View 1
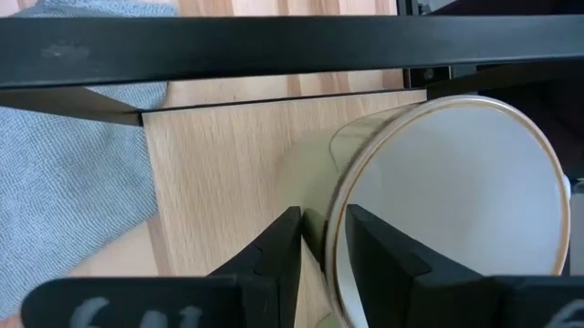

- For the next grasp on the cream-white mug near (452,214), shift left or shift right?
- Right.
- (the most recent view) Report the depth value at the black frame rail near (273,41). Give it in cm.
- Around 5.8 cm.
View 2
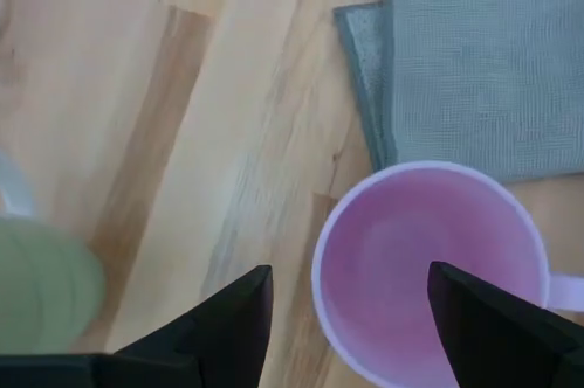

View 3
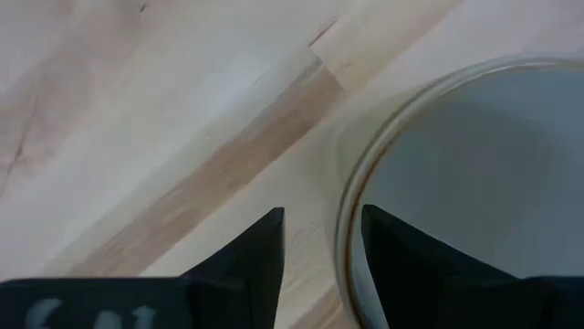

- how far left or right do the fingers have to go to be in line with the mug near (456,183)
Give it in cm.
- 9.1 cm right.
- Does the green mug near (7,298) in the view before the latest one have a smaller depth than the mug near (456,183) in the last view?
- Yep.
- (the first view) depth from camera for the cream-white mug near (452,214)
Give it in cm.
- Around 14.5 cm.
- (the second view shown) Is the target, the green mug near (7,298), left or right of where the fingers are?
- Left.
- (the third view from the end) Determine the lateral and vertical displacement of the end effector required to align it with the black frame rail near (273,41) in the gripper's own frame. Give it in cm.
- 1.4 cm left and 5.9 cm up.
